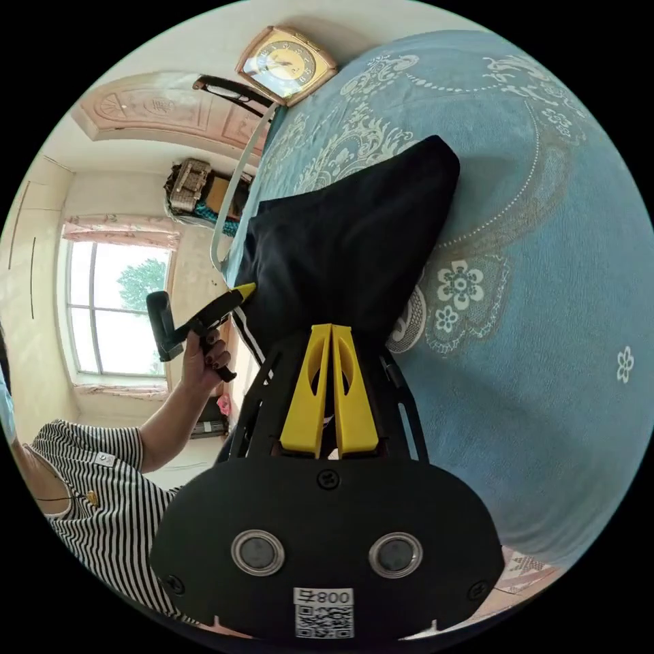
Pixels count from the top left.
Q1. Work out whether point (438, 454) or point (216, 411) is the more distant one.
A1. point (216, 411)

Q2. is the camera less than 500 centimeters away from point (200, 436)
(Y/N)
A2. Y

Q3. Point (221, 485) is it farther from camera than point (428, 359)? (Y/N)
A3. N

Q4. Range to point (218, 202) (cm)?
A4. 164.3 centimeters

